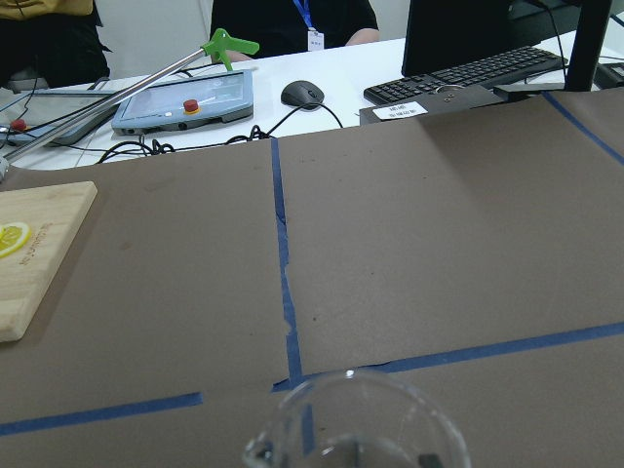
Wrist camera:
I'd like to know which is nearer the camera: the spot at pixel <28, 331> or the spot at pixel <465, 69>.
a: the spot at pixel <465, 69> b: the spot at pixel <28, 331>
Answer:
b
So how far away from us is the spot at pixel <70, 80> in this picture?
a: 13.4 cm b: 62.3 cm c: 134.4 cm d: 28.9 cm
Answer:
c
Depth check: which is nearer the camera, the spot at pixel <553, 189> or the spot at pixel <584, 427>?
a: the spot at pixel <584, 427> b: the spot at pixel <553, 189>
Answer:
a
